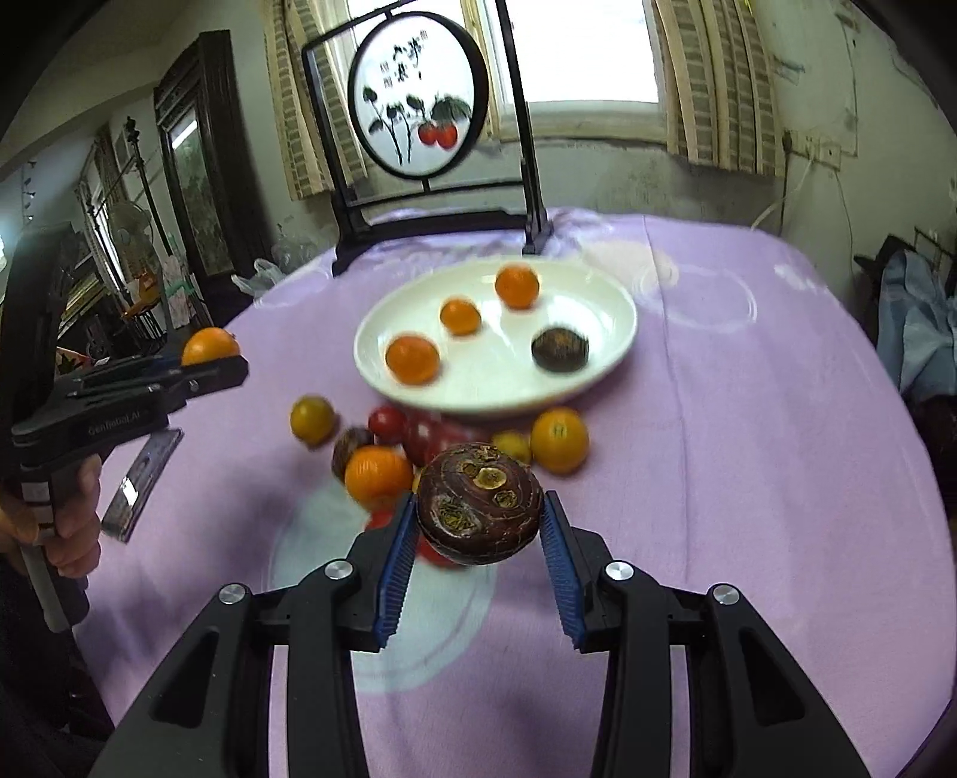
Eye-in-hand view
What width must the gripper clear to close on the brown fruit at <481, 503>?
3.9 cm
